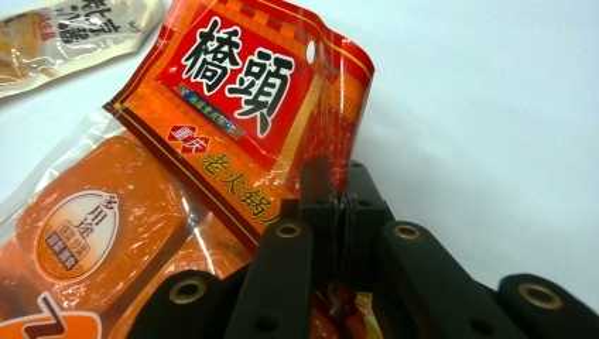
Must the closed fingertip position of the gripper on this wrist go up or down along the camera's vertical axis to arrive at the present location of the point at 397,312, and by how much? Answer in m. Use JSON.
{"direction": "down", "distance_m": 0.023}

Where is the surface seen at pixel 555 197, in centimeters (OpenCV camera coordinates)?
(12.1, 1.3, 14.2)

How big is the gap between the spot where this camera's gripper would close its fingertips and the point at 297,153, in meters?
0.017

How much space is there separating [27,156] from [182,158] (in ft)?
0.419

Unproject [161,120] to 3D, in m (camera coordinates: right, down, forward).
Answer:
(-0.056, -0.020, 0.126)

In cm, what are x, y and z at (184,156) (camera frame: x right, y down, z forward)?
(-4.2, -0.5, 11.4)

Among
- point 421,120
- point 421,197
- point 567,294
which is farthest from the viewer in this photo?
point 421,120

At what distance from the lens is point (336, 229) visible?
0.082m

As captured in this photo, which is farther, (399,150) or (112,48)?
(112,48)

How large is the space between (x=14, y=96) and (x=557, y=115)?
1.064 feet

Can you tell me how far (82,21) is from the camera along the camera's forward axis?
20.8 centimetres

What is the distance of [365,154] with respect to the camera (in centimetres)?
16.0

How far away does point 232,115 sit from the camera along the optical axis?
4.84 inches

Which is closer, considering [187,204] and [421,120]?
[187,204]

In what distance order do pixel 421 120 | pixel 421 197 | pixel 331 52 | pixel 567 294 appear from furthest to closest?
pixel 421 120 → pixel 421 197 → pixel 331 52 → pixel 567 294

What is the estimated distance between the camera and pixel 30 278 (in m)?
0.113

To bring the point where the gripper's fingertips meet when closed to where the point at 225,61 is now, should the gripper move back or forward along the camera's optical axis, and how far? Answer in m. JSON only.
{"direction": "forward", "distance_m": 0.018}

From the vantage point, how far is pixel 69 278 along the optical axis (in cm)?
9.3

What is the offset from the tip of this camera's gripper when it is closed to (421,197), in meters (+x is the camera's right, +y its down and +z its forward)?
(0.050, 0.005, 0.034)

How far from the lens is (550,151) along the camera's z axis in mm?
154

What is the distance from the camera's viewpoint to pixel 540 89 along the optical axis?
17.3cm

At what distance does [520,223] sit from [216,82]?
14.8cm

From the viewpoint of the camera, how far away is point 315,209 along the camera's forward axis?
0.262ft

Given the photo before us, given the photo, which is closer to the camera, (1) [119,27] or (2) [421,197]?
(2) [421,197]

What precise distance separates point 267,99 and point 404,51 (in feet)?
0.392

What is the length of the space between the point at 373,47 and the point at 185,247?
16.9 cm
